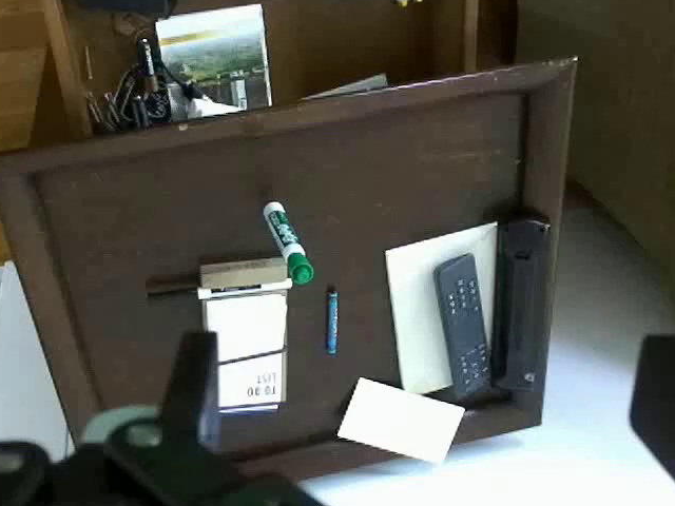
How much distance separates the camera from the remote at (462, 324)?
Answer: 78.9 cm
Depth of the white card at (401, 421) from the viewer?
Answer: 85.8 cm
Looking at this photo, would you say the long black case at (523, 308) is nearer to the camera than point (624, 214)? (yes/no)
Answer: Yes
